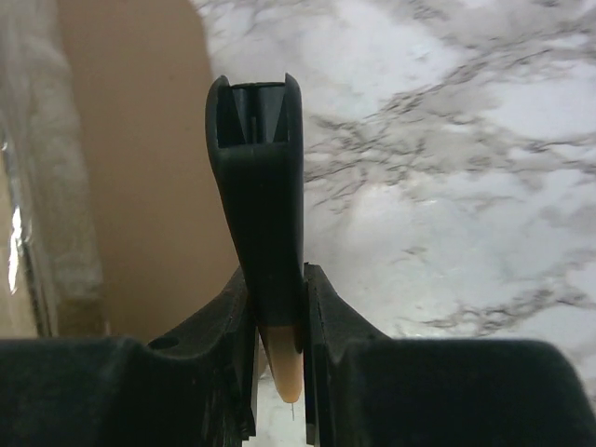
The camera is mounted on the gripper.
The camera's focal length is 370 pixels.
**Question:** Estimate how far from the lens pixel (135, 160) is.
[A] 276 mm
[B] 450 mm
**Answer:** [A] 276 mm

**Question:** how far away is pixel (151, 298) from the camera in this shot
[A] 460 mm
[B] 275 mm
**Answer:** [B] 275 mm

**Question:** Which is closest to the camera between pixel (400, 154) and pixel (525, 358)?
[A] pixel (525, 358)
[B] pixel (400, 154)
**Answer:** [A] pixel (525, 358)

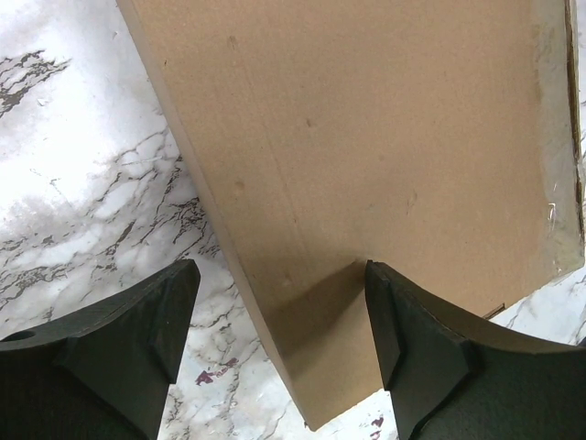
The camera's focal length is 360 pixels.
**Question:** Estimate how far from the lens pixel (263, 286) is.
[A] 28 mm
[B] 13 mm
[C] 137 mm
[D] 62 mm
**Answer:** [C] 137 mm

**Question:** how far away is pixel (395, 400) from the camera in this shot
[A] 66 mm
[B] 40 mm
[C] 107 mm
**Answer:** [C] 107 mm

**Question:** Which is closest to the camera between pixel (403, 226) and pixel (200, 405)?
[A] pixel (200, 405)
[B] pixel (403, 226)
**Answer:** [B] pixel (403, 226)

